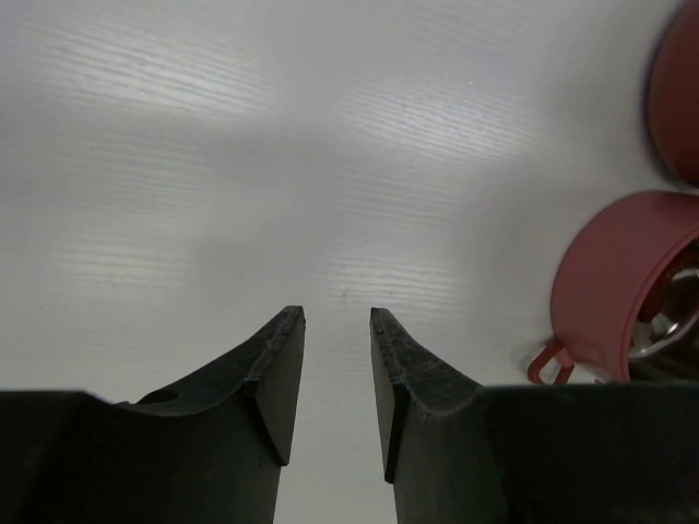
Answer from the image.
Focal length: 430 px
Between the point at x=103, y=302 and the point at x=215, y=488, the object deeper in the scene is the point at x=103, y=302.
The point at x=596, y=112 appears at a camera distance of 26 cm.
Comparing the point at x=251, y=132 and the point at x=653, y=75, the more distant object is the point at x=653, y=75.
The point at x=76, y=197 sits 22 cm from the camera.
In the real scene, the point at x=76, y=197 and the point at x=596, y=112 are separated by 30 cm, point to point.
